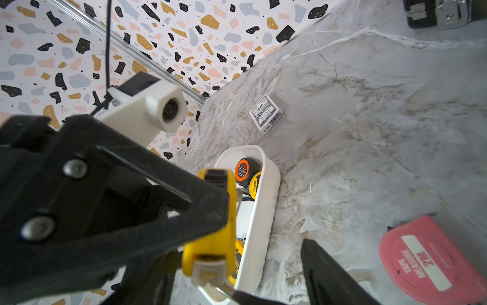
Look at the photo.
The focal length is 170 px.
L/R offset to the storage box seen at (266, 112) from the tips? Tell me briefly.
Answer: About 2.4 inches right, I think.
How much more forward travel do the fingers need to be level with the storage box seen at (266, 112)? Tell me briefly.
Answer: The storage box seen at (266, 112): 13.6 inches.
